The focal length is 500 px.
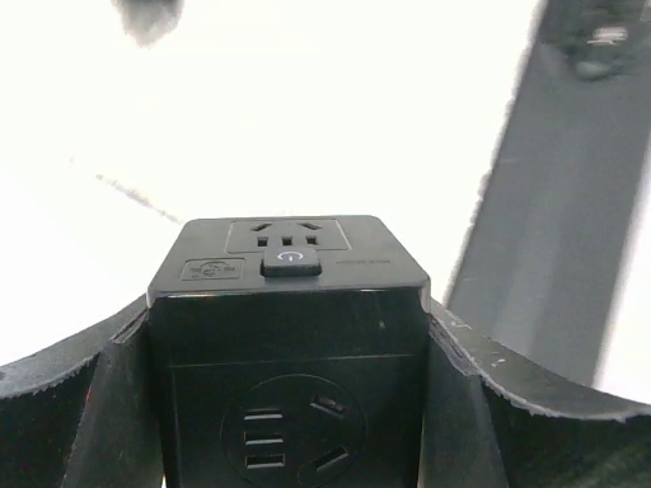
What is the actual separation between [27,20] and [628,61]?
0.40 metres

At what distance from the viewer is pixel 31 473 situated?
2.60 inches

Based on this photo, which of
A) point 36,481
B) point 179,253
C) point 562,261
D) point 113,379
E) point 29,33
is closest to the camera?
point 36,481

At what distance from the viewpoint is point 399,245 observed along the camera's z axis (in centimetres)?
12.6

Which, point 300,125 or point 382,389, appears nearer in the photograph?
point 382,389

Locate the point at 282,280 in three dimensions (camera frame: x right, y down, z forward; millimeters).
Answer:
(-9, 7, 104)

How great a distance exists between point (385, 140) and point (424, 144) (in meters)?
0.03

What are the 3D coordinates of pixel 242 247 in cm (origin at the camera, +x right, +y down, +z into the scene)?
(-2.0, 0.1, 12.2)

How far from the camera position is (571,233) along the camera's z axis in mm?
341

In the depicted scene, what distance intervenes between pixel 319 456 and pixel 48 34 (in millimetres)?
290

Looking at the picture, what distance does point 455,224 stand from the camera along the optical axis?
328mm

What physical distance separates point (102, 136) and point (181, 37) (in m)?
0.08

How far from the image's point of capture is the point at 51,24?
0.28 metres

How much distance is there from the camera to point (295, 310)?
0.10 meters

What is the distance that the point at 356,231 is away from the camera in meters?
0.14

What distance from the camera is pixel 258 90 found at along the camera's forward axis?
30.6 cm

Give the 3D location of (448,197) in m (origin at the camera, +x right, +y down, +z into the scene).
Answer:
(0.081, -0.031, 0.328)

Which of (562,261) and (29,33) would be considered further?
(562,261)

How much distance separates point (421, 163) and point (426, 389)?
0.759 ft

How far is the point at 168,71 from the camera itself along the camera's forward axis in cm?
29.5

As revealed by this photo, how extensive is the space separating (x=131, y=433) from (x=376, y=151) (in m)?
0.25

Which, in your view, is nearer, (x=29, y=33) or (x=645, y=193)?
(x=29, y=33)

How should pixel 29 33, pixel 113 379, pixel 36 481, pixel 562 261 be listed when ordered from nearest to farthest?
pixel 36 481 → pixel 113 379 → pixel 29 33 → pixel 562 261
